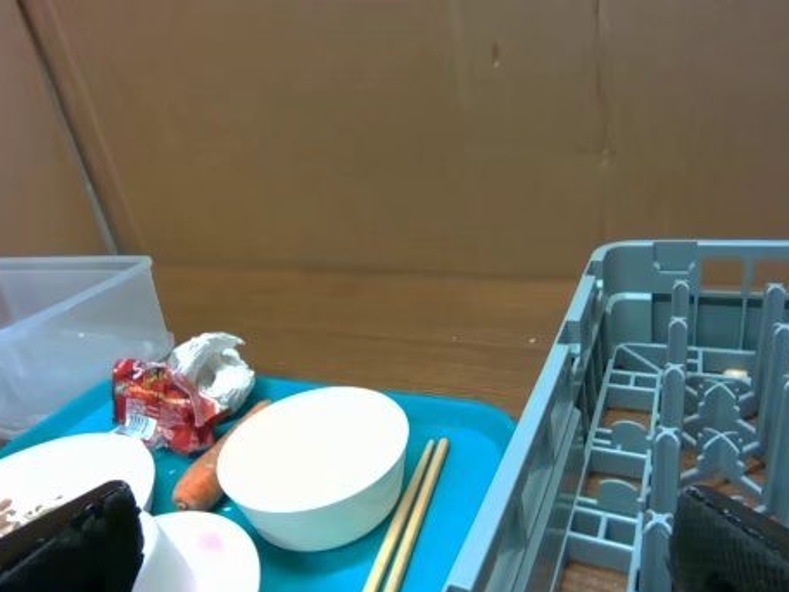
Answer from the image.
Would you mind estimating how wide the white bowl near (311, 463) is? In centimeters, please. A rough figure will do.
11 cm
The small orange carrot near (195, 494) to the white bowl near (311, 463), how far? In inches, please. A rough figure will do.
3 in
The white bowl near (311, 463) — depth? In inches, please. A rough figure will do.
14 in
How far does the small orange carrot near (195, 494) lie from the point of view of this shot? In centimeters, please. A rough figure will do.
36 cm
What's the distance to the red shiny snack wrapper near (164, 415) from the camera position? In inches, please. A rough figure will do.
18 in
